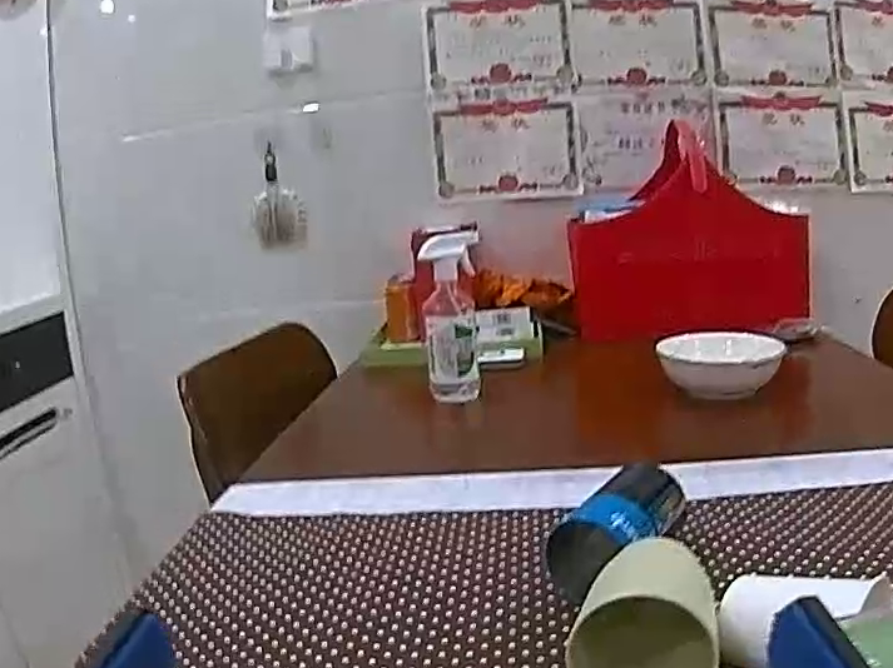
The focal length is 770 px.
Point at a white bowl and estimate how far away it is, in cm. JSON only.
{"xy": [722, 365], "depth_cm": 90.1}
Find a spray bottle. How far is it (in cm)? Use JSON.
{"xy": [450, 309], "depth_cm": 101.1}
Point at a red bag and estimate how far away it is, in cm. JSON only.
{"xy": [694, 258], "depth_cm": 124.9}
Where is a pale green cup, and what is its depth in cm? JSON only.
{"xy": [645, 636], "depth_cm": 41.0}
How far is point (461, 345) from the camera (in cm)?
100.4
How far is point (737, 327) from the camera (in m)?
1.278
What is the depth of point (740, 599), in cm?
40.8
